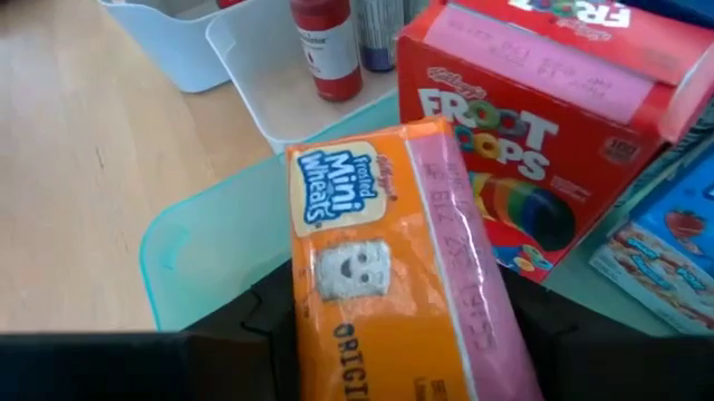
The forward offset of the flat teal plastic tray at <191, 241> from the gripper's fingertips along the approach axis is 4 centimetres.
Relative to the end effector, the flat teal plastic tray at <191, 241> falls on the left.
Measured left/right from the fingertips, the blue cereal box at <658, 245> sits 11 centimetres right.
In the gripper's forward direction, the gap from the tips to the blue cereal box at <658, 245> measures 3 centimetres.
